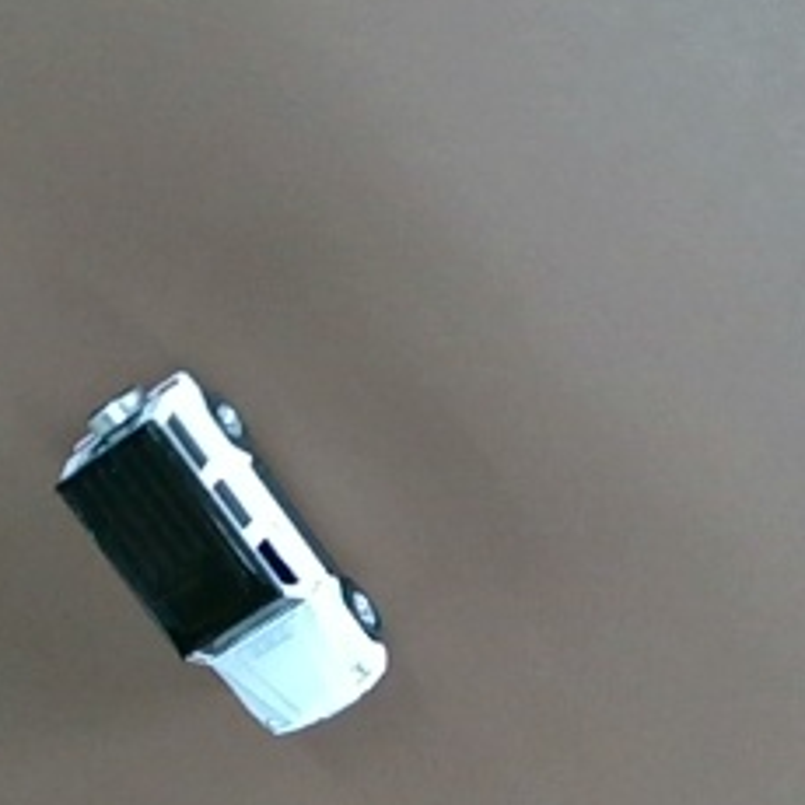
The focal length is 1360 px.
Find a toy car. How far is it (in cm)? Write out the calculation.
Location: (166, 481)
Edge pixels: (111, 404), (340, 709)
Span in pixels = √((340 − 111)² + (709 − 404)²) = 381 px
Real span ≈ 12.6 cm
Depth = focal length × real span / span in pixels = 1360 × 12.6 / 381 = 45.0 cm
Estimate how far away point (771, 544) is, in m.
0.452
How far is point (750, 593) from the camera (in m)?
0.456
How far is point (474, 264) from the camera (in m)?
0.447
